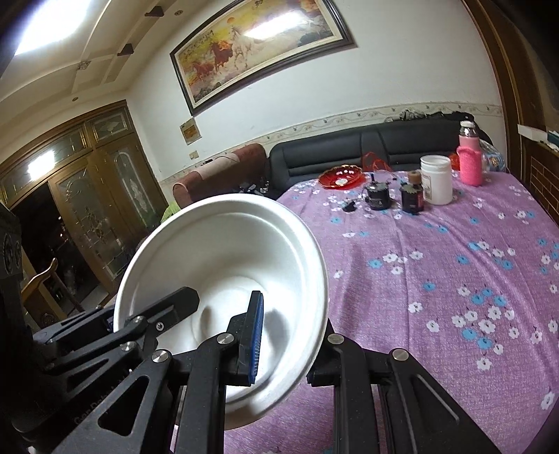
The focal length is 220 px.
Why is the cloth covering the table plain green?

The cloth isn't plain green; it is purple with a flower pattern.

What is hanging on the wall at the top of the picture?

It is a large framed painting.

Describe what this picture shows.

A black gripper holds a white bowl beside a table covered with a purple flowered cloth, with a few containers and a red dish at the far end, and a dark sofa and a framed picture behind.

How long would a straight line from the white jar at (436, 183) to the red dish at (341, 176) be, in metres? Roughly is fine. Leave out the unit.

0.40

